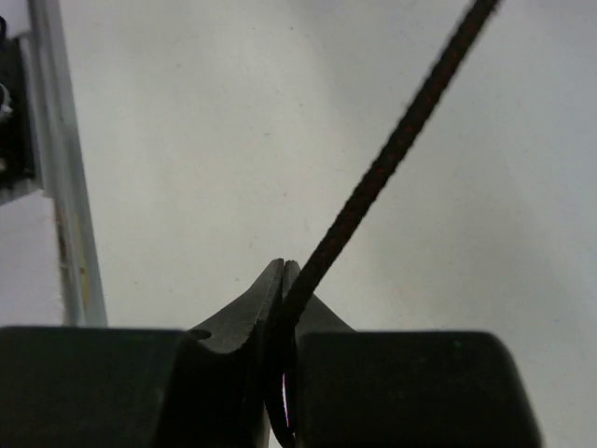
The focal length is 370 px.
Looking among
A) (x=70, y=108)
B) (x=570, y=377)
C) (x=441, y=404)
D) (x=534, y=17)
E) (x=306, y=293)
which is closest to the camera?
(x=441, y=404)

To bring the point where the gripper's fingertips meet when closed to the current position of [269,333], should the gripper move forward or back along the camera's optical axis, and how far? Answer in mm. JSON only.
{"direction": "back", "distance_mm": 69}

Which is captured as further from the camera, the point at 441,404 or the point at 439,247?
the point at 439,247

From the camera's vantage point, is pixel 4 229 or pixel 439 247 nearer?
pixel 439 247

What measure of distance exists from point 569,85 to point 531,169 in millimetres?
86

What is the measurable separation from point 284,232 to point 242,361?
0.290m

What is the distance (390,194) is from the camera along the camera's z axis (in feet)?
1.063

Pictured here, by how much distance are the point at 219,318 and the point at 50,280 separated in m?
0.369

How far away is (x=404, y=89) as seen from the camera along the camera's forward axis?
1.133ft

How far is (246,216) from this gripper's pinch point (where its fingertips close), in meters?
0.204

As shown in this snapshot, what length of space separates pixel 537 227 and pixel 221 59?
350mm

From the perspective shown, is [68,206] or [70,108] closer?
[68,206]

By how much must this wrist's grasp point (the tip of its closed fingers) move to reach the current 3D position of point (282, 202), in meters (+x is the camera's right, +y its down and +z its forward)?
(-0.009, -0.042, 0.193)

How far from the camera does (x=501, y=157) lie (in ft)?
1.024

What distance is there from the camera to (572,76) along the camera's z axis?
1.039 ft

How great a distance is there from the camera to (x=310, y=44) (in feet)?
1.243

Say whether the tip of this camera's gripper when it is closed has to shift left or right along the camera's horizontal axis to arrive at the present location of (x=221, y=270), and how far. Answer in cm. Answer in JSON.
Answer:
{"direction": "left", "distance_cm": 6.5}

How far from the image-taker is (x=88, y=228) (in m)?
0.380

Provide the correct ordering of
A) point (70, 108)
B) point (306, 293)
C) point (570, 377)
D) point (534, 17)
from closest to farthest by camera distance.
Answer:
point (306, 293) → point (570, 377) → point (534, 17) → point (70, 108)

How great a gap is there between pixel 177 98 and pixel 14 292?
0.873 ft

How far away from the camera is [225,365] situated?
0.043 m

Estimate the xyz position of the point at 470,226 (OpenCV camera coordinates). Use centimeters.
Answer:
(14.4, -0.3, 30.4)

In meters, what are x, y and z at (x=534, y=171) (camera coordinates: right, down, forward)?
(0.198, -0.049, 0.304)

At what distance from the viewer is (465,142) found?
1.055ft

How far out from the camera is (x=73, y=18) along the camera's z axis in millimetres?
461

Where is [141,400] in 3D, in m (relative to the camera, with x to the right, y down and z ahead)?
(-0.013, 0.015, 0.031)

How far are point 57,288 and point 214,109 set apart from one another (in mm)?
243
